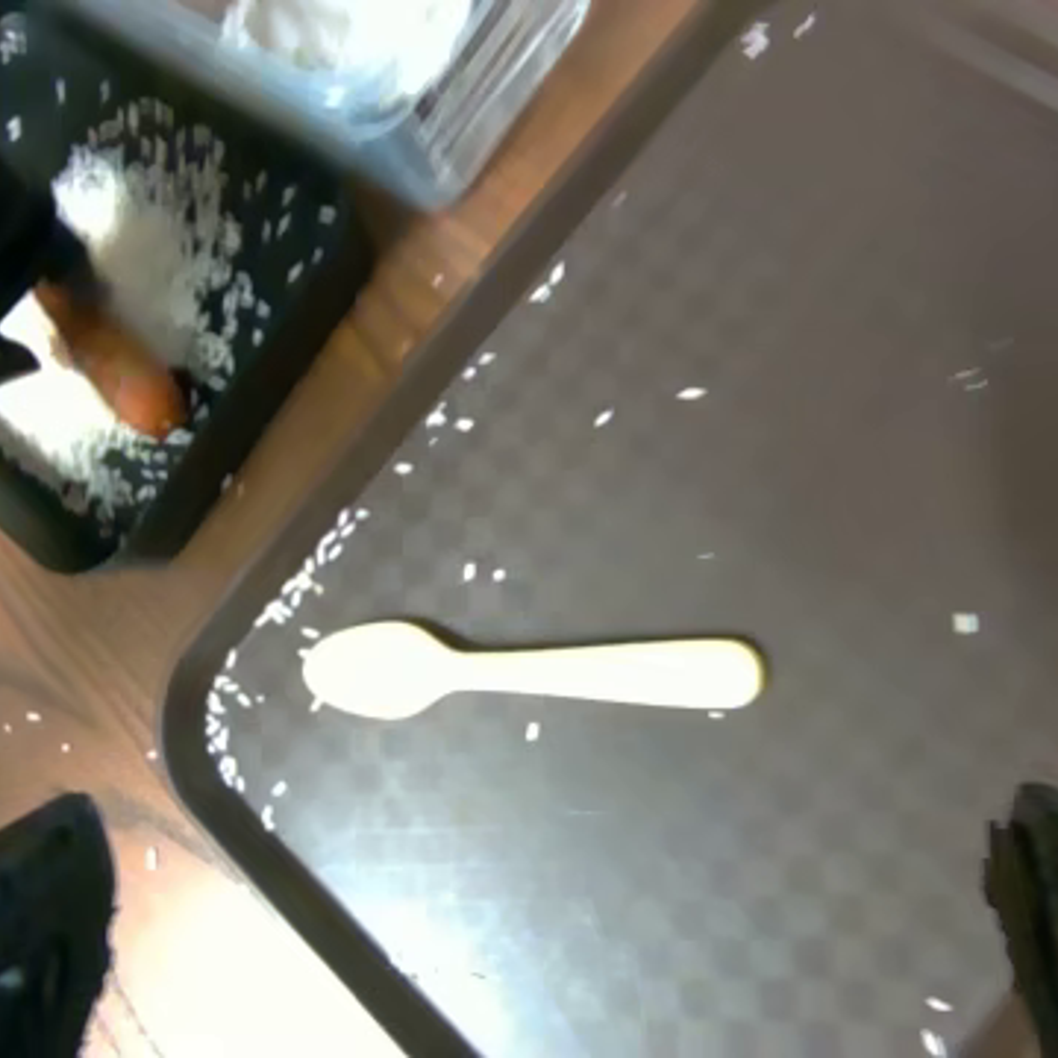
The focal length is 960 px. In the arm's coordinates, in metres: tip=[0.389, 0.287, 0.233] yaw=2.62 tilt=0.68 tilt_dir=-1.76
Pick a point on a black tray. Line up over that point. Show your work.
Black tray: pixel (997, 318)
Where the gripper would land: (718, 770)
Error right in the picture: about 0.099 m
Error up in the picture: about 0.148 m
Picture right, in the arm's axes = (cos(yaw), sin(yaw)) = (cos(2.62), sin(2.62)) = (-0.867, 0.498)
Picture up, in the arm's axes = (-sin(yaw), cos(yaw)) = (-0.498, -0.867)
Move = error right * picture right + error up * picture up = 0.099 * (-0.867, 0.498) + 0.148 * (-0.498, -0.867) = (-0.160, -0.079) m
Target = tip + move = (0.389, 0.287) + (-0.160, -0.079) = (0.229, 0.208) m
Length of the move = sqrt((-0.160)^2 + (-0.079)^2) = 0.178 m
Lined up before the move (within 0.02 m)? 0.178 >= 0.02, so no
